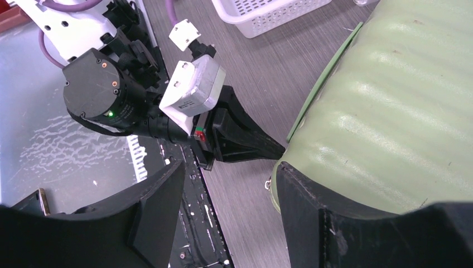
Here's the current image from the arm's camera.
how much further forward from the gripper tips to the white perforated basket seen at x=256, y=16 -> Approximately 0.329 metres.
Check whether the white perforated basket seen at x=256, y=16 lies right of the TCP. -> Yep.
